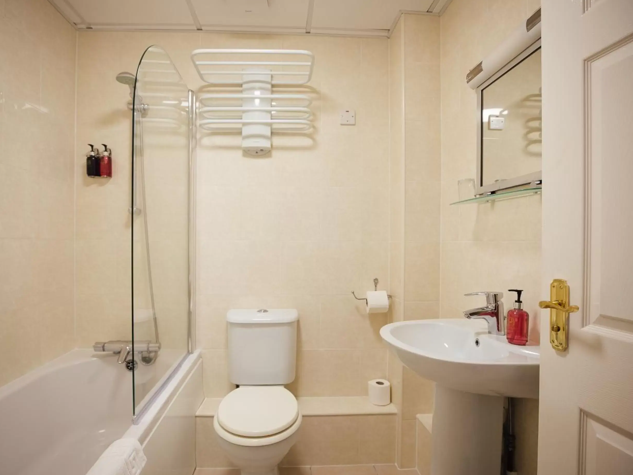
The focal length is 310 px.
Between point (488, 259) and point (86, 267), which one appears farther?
point (86, 267)

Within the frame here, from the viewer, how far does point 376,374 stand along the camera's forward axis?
1.82m

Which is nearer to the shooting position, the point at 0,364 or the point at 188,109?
the point at 0,364

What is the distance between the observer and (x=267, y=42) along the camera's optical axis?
1757mm

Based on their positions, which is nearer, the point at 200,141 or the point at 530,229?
the point at 530,229

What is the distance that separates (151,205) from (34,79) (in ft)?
3.11

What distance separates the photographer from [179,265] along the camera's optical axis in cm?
149

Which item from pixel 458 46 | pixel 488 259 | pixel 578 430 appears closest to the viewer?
pixel 578 430

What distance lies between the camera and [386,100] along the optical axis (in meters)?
1.85

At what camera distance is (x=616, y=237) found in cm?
63

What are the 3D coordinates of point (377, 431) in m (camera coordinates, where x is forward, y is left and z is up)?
(1.66, -0.32, -1.04)

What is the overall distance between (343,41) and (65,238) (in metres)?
1.91

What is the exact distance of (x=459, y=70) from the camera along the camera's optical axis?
1.53m

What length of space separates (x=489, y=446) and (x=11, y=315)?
1939 mm

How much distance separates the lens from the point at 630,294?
0.61 meters

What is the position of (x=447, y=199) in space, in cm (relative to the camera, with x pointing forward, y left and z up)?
(162, -66, 19)

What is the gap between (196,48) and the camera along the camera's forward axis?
1742 millimetres

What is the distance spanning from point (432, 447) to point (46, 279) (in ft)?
6.18

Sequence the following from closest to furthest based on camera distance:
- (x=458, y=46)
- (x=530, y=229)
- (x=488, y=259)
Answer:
(x=530, y=229) < (x=488, y=259) < (x=458, y=46)

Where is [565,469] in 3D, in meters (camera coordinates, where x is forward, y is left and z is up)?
(0.70, -0.53, -0.50)

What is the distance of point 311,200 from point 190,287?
84 cm

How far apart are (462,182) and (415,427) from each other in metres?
1.27

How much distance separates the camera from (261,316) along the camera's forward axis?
1613mm
